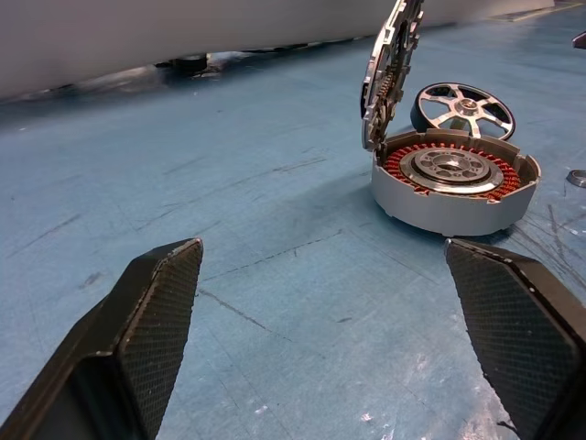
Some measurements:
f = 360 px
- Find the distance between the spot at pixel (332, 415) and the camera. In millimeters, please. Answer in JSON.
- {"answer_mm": 132}
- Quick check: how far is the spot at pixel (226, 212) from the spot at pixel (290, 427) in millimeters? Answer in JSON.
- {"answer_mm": 143}
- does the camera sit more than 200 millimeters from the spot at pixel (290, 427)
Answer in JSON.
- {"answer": false}
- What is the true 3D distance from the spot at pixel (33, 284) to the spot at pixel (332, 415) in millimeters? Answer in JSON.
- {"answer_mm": 170}
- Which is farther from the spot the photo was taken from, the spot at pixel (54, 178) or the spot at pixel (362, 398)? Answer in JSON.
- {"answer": "spot at pixel (54, 178)"}
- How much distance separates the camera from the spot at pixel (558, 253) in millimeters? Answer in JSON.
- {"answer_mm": 196}
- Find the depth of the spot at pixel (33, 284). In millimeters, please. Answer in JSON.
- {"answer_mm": 192}
